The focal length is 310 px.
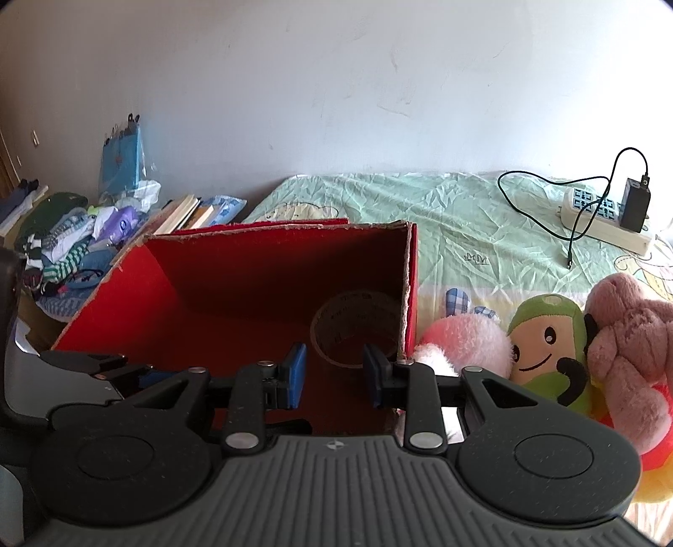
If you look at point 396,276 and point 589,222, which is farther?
point 589,222

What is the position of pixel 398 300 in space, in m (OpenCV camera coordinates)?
(0.054, 0.024, 0.270)

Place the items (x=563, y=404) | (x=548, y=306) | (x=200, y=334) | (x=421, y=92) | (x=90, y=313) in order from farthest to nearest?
(x=421, y=92), (x=200, y=334), (x=90, y=313), (x=548, y=306), (x=563, y=404)

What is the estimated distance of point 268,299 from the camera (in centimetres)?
31.9

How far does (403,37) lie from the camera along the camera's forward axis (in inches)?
16.30

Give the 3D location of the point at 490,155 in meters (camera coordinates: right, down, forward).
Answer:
(0.284, -0.217, 0.503)

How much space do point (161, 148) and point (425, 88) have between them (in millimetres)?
691

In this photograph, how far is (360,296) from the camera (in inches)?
10.93

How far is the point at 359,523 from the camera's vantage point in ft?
0.115

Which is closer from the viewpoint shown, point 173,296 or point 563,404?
point 563,404

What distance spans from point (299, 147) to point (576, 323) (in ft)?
1.952

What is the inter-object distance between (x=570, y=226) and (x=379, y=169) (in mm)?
379

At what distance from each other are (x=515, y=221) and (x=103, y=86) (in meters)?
1.121

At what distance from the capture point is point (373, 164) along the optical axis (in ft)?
1.965

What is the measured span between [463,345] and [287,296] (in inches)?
6.87

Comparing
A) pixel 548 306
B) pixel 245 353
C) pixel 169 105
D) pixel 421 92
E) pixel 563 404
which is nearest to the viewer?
pixel 563 404

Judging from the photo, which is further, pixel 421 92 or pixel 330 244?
pixel 421 92

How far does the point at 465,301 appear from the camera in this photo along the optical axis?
277 millimetres

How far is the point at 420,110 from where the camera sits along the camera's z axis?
49.7 centimetres

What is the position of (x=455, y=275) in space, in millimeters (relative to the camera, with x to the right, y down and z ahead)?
(139, 4, 351)

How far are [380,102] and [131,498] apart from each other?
1.976 ft

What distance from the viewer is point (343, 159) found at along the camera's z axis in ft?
2.011

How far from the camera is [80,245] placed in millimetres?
609
